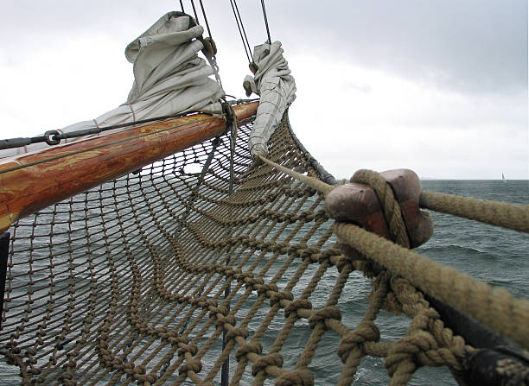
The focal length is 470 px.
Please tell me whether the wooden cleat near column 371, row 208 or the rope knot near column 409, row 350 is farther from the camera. the wooden cleat
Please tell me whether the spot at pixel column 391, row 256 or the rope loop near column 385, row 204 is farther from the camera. the rope loop near column 385, row 204
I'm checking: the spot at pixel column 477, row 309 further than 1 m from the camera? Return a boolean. false
